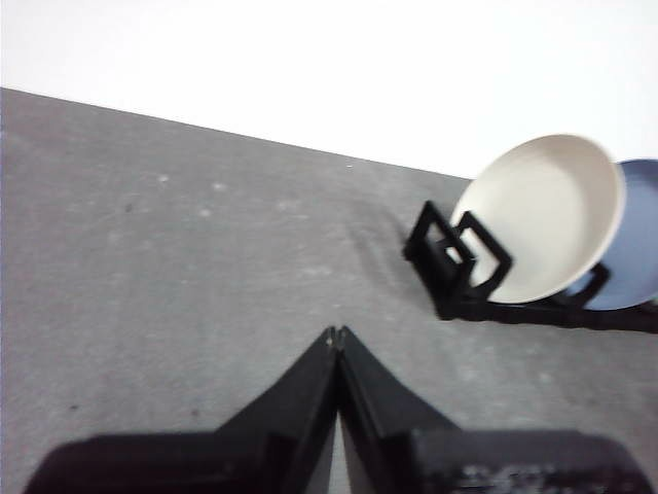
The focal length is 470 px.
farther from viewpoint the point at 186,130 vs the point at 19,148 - the point at 186,130
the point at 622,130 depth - 909 mm
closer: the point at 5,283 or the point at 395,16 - the point at 5,283
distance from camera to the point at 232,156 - 666 mm
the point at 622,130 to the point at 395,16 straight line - 526 mm
